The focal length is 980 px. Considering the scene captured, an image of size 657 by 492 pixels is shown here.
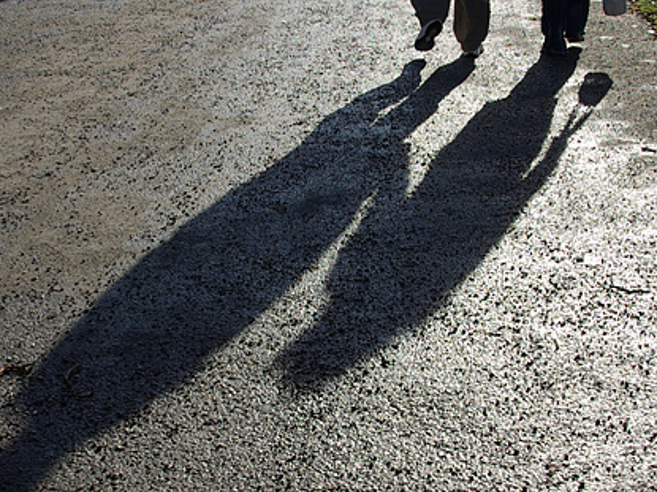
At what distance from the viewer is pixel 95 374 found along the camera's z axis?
133 inches

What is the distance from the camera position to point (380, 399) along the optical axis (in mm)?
3158

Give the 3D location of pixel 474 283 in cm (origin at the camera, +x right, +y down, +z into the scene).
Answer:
(59, 15, 395)

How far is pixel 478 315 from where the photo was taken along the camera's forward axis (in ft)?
12.1

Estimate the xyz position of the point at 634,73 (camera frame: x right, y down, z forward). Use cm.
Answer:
(221, -125, 711)

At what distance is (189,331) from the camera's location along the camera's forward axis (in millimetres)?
3649

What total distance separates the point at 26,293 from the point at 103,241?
0.57 meters

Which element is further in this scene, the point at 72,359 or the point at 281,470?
the point at 72,359

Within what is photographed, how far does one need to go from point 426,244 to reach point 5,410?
1955mm

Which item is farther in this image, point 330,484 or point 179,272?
point 179,272

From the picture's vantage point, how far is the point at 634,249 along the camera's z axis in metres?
4.21

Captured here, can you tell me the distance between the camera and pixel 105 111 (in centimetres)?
658

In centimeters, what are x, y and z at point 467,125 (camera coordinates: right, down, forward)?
(84, -73, 596)

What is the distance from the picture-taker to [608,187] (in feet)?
16.1

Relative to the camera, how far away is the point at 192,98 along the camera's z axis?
22.3 ft

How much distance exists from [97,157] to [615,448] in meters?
3.72

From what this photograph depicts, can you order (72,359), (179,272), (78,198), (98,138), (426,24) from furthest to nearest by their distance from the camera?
(426,24), (98,138), (78,198), (179,272), (72,359)

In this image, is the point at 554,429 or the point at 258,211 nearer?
the point at 554,429

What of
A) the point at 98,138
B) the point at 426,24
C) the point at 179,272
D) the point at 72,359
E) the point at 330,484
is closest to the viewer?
the point at 330,484

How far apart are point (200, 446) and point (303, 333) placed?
2.59 ft

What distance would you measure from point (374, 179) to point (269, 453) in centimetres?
247

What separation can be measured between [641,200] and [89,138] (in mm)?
3268

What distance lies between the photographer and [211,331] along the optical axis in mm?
3643
